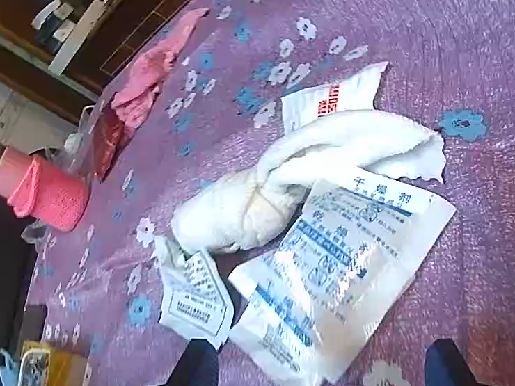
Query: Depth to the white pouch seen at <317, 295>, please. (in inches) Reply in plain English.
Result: The distance from the camera to the white pouch seen at <317, 295> is 6.7 inches.
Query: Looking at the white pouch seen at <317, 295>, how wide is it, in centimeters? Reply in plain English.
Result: The breadth of the white pouch seen at <317, 295> is about 5.1 centimeters.
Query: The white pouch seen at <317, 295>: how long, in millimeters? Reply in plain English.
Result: The longest visible dimension of the white pouch seen at <317, 295> is 108 millimeters.
